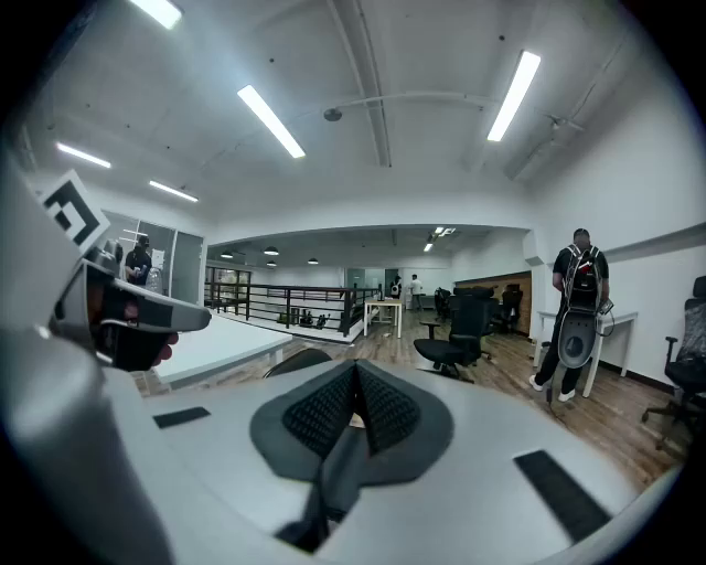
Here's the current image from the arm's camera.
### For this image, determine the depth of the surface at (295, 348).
2.56 m

